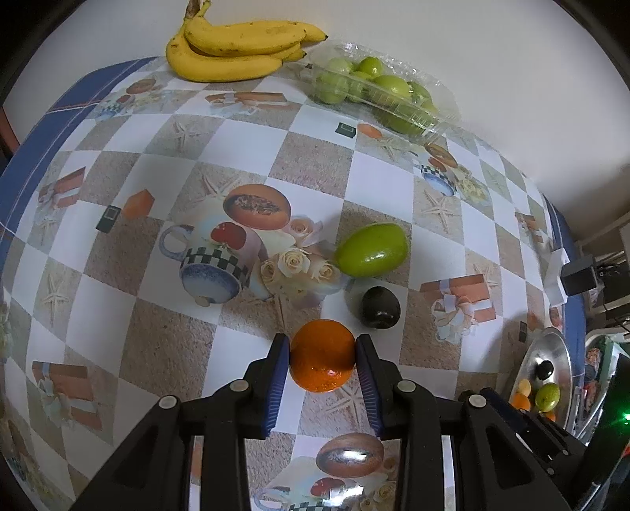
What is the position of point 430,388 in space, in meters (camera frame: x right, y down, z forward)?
(0.090, 0.091, 0.166)

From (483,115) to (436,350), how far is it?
1.259ft

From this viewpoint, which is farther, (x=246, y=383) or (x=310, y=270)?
(x=310, y=270)

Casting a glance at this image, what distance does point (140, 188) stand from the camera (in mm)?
155

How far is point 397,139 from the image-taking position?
0.779 ft

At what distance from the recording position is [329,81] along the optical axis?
198 millimetres

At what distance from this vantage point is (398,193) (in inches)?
8.25

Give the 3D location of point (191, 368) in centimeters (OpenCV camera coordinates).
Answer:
(-8.3, 6.0, 13.4)

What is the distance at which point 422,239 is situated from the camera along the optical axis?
0.663ft

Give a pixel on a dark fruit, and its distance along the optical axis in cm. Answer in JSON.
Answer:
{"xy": [380, 307], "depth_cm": 15.2}

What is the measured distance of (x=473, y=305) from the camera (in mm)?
197

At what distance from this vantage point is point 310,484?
125 mm

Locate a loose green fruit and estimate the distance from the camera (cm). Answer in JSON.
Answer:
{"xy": [372, 250], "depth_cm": 15.1}

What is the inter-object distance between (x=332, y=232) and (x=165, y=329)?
0.461 feet

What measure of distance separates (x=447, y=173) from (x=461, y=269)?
12.3cm

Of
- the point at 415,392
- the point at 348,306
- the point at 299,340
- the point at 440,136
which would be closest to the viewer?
the point at 415,392

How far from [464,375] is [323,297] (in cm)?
14.8

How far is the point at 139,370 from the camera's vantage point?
0.401 feet

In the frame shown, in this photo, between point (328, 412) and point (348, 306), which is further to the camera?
point (348, 306)
